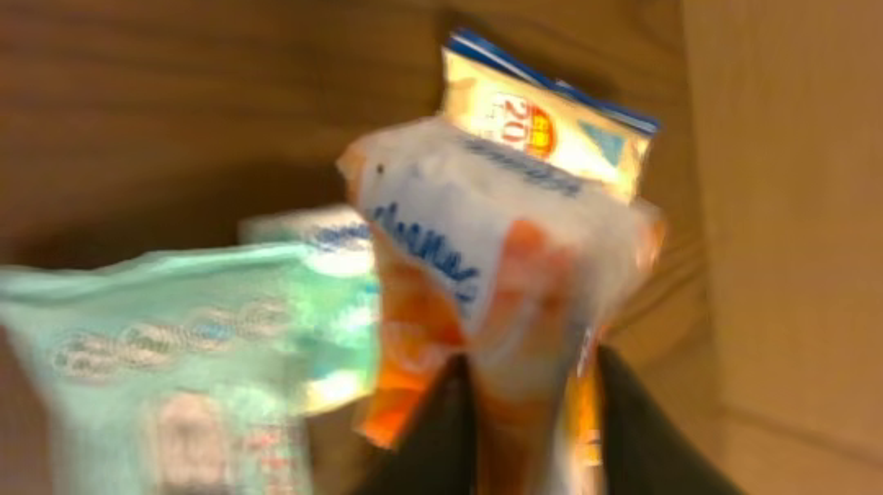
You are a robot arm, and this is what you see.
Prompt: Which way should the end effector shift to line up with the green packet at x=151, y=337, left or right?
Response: left

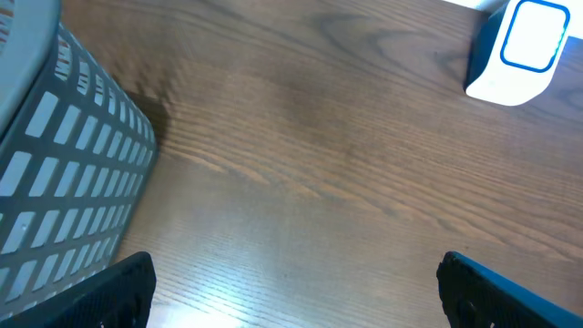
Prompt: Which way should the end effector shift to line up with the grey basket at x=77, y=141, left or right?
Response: left

